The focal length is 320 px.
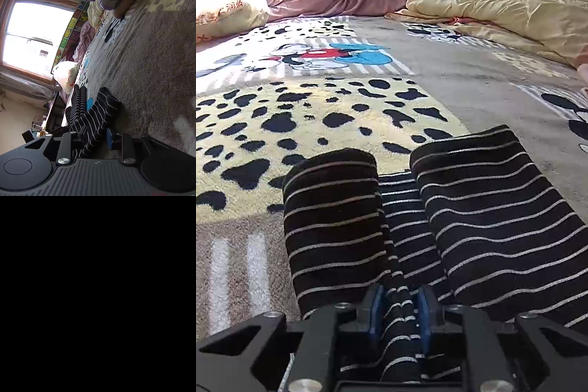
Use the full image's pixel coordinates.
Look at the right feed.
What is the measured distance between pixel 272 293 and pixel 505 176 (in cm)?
15.8

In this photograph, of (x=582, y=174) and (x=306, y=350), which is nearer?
(x=306, y=350)

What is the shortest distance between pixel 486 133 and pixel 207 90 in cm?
38.1

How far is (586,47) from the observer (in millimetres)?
668

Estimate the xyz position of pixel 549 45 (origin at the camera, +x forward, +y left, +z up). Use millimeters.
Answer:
(724, -415, 409)

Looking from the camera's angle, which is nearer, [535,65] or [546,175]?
[546,175]

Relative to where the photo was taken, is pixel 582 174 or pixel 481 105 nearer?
pixel 582 174

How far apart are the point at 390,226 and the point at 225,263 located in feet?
0.326

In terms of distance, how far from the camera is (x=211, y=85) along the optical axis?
0.402 metres

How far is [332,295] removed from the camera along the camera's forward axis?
0.138 meters

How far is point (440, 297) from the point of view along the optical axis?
15.0cm

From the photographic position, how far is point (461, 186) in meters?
0.196

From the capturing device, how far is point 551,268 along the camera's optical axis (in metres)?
0.154

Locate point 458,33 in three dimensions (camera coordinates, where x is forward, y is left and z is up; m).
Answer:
(0.841, -0.188, 0.474)

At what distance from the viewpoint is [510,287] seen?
0.140m

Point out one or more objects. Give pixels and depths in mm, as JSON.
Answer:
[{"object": "white pillow", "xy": [201, 5], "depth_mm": 653}, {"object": "cream quilt", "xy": [521, 13], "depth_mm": 740}]

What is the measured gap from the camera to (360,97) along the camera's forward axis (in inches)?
14.16

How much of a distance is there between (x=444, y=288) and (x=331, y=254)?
2.29 inches
